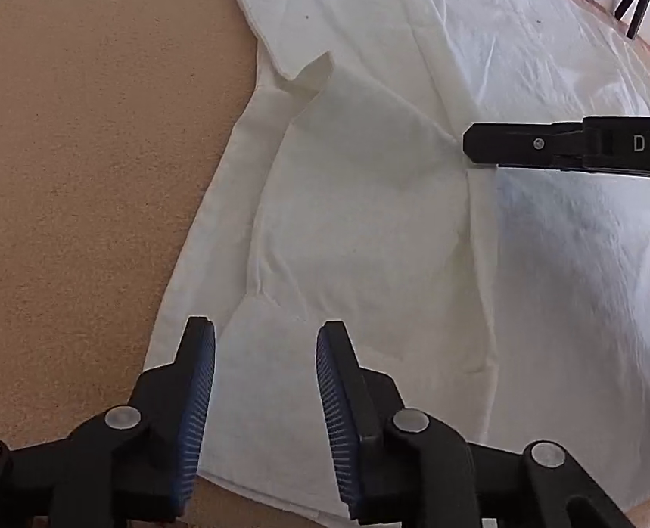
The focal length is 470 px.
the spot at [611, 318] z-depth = 8.3 inches
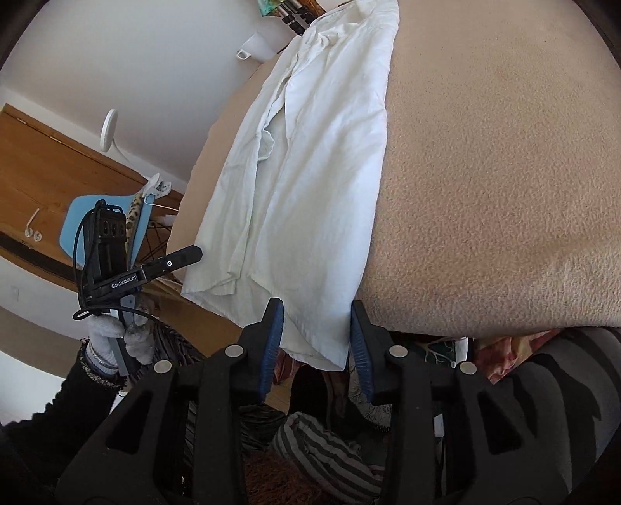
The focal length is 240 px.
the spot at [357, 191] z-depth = 5.3 inches
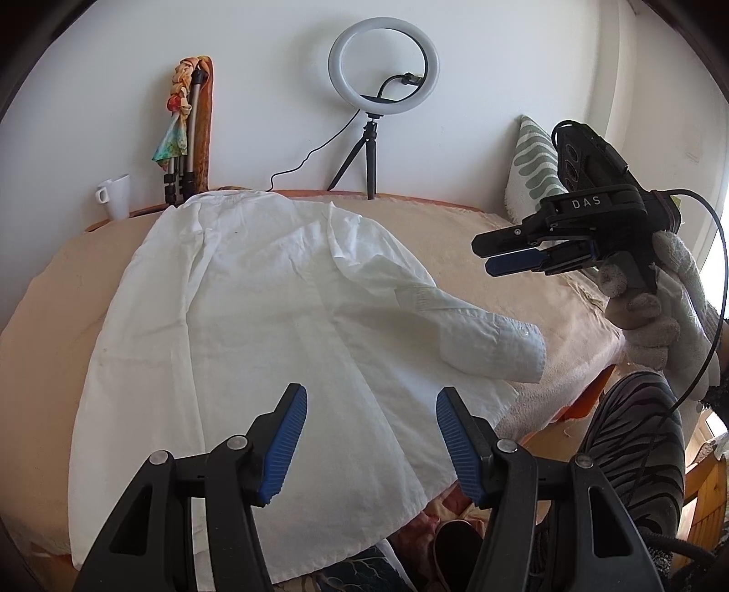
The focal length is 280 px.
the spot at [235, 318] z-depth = 8.7 inches
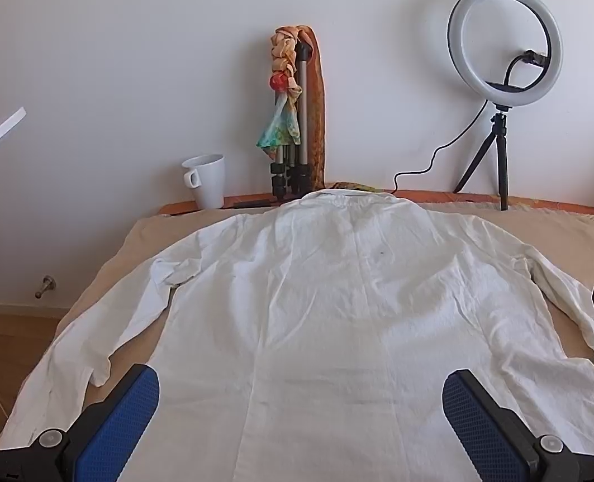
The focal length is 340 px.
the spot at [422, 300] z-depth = 13.4 inches
